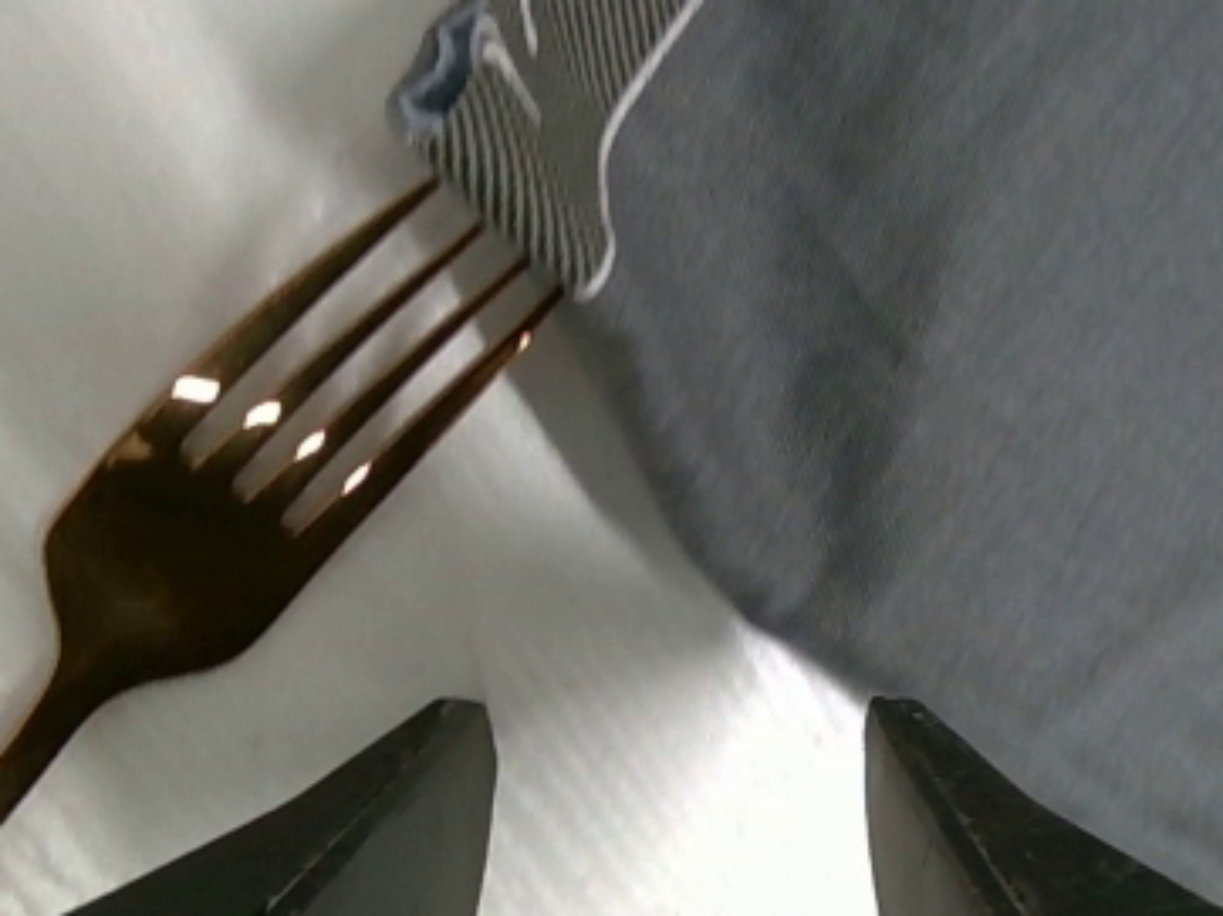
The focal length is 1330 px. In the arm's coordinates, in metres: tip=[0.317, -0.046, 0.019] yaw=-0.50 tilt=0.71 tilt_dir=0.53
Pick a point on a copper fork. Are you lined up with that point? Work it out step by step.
Copper fork: at (153, 539)
Spot straight below the gripper: (639, 689)
Offset right in the image ≈ -0.050 m
Offset up in the image ≈ 0.025 m
Image right, in the arm's axes = (cos(yaw), sin(yaw)) = (cos(-0.50), sin(-0.50)) = (0.878, -0.479)
Image up, in the arm's axes = (-sin(yaw), cos(yaw)) = (0.479, 0.878)
Move = offset right · image right + offset up · image up = -0.050 · (0.878, -0.479) + 0.025 · (0.479, 0.878) = (-0.032, 0.046) m
Goal = tip + move = (0.317, -0.046) + (-0.032, 0.046) = (0.285, 0.000) m
Distance to move = √((-0.032)² + 0.046²) = 0.056 m
Lined up (within 0.02 m)? 0.056 ≥ 0.02, so no
